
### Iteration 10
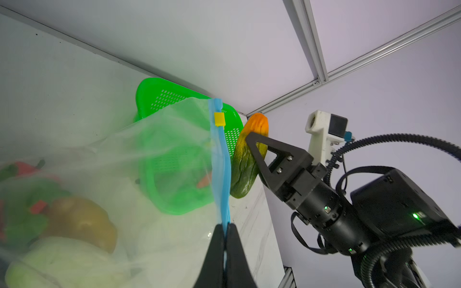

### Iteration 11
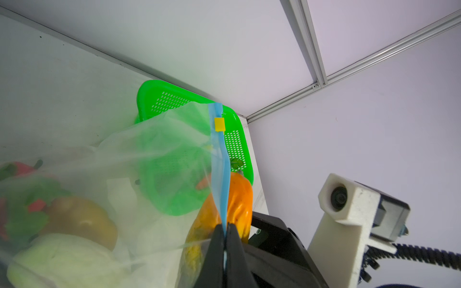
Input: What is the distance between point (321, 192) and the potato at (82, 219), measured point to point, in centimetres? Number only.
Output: 30.7
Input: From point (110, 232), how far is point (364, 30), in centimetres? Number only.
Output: 78.9
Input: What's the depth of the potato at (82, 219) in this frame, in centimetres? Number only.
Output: 22.9
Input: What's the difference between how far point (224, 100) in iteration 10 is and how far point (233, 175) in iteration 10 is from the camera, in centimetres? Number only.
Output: 48.0
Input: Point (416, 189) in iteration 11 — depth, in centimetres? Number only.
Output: 54.9
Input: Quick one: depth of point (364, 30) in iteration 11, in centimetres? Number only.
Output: 49.6
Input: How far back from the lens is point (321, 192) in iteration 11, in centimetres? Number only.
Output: 14.7
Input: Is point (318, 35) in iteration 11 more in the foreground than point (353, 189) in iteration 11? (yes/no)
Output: no
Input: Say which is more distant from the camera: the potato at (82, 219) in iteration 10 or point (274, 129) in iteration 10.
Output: point (274, 129) in iteration 10
